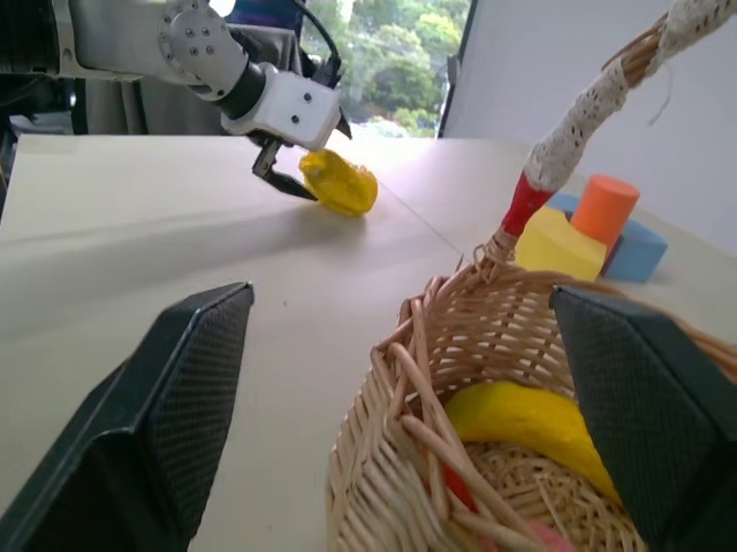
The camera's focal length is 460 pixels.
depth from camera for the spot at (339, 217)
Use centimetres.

The spot at (339, 217) sits about 48.0 centimetres away.

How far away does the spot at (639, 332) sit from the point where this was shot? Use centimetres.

Its depth is about 7.1 centimetres.

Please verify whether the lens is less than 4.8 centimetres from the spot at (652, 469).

No.

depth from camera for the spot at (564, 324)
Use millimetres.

The camera is 99 millimetres from the spot at (564, 324).

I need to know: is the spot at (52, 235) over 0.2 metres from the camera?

Yes.

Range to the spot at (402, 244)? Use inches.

Depth: 18.1 inches.

